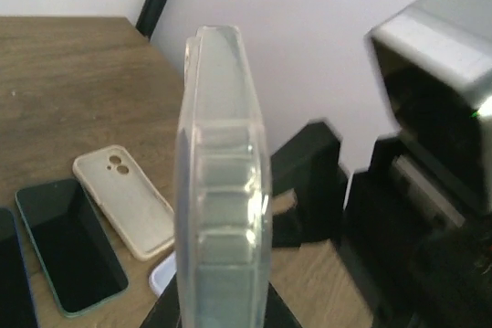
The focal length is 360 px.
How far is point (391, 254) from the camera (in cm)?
14.7
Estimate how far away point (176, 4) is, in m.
0.723
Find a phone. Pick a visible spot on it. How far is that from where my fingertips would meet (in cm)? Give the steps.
Where the fingertips would meet: pixel (219, 288), depth: about 9.5 cm
Phone: pixel (82, 269), depth: about 35.7 cm
Forward = object depth - fingertip depth = 35.7 - 9.5 = 26.2 cm
Right of the fingertips: about -13.6 cm
Down from the fingertips: about 7.6 cm
Straight-line distance = sqrt(forward^2 + right^2 + down^2) = sqrt(26.2^2 + (-13.6)^2 + 7.6^2) = 30.5 cm
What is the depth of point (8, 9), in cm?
55.3
